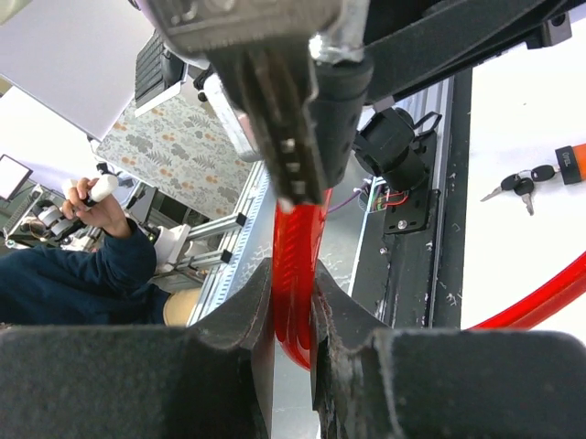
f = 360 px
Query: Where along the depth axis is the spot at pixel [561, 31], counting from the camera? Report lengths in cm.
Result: 15.4
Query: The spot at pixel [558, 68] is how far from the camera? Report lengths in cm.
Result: 51.2
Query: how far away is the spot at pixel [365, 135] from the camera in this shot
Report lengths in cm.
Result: 49.1
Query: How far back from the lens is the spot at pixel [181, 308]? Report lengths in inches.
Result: 38.5
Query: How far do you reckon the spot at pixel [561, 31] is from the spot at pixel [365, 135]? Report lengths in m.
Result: 0.339
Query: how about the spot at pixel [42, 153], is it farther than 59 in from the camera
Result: yep
